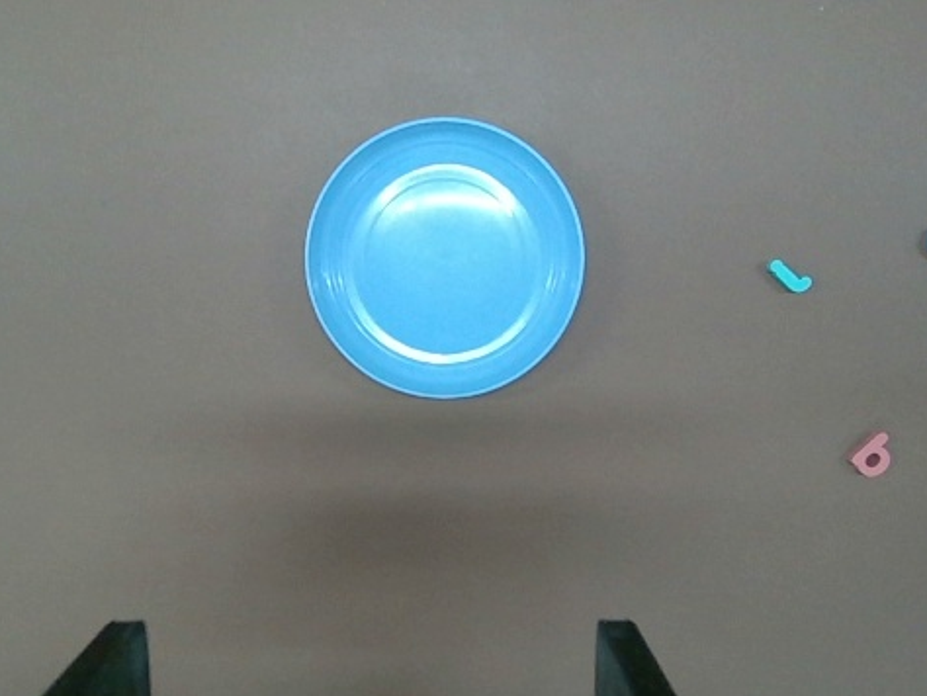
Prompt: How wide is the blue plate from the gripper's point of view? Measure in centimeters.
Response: 19.8

